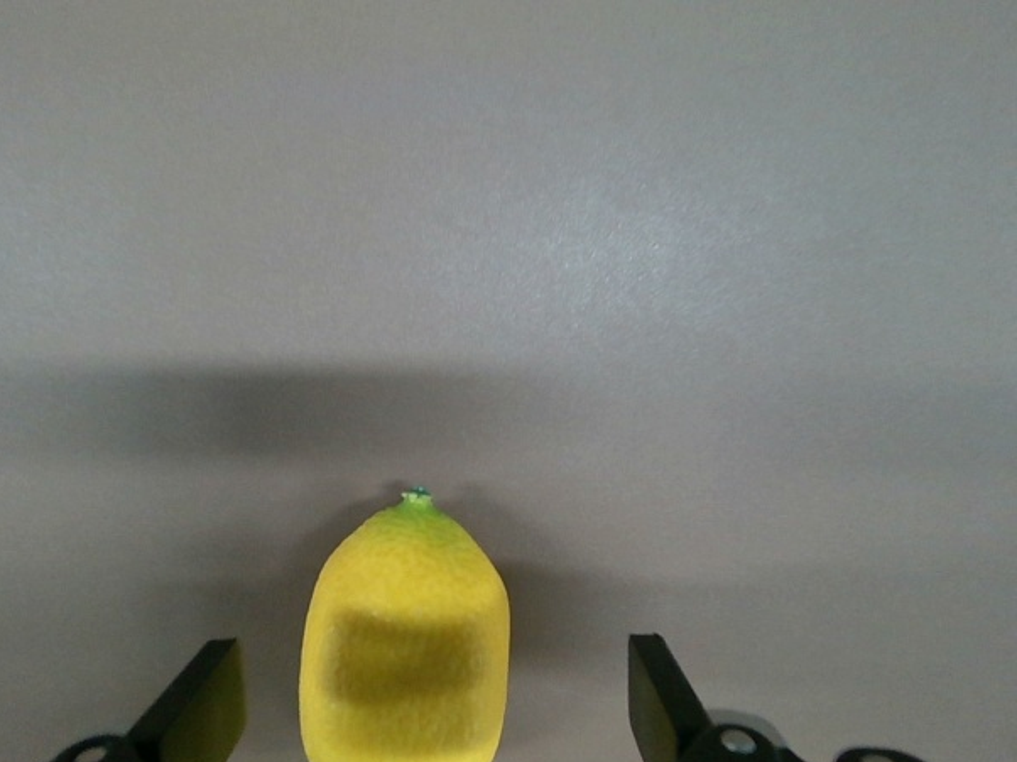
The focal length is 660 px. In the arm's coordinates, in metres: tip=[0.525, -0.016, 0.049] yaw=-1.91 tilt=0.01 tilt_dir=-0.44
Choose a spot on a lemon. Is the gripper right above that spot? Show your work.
Lemon: pixel (404, 659)
Spot straight below the gripper: (438, 639)
Error right in the image ≈ -0.009 m
Error up in the image ≈ -0.004 m
Image right, in the arm's axes = (cos(yaw), sin(yaw)) = (cos(-1.91), sin(-1.91)) = (-0.333, -0.943)
Image up, in the arm's axes = (-sin(yaw), cos(yaw)) = (0.943, -0.333)
Move = error right × image right + error up × image up = -0.009 × (-0.333, -0.943) + (-0.004) × (0.943, -0.333) = (-0.001, 0.010) m
New position = tip + move = (0.525, -0.016) + (-0.001, 0.010) = (0.524, -0.006) m
Distance to move = √((-0.001)² + 0.010²) = 0.010 m
Lined up (within 0.02 m)? 0.010 < 0.02, so yes
